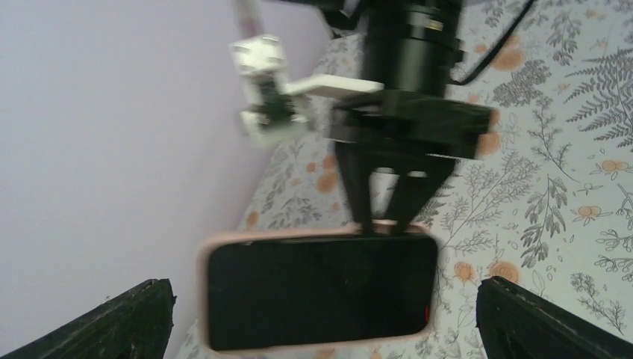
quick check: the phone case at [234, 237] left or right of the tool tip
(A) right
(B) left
(B) left
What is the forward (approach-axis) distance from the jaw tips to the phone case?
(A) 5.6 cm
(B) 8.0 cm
(B) 8.0 cm
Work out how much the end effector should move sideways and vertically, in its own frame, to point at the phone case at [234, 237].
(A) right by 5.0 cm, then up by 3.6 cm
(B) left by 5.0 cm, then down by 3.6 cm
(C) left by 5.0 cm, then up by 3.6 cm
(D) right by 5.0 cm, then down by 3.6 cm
(B) left by 5.0 cm, then down by 3.6 cm
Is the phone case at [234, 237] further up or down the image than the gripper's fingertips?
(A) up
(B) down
(A) up
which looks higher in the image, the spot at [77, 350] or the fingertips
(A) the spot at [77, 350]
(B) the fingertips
(B) the fingertips
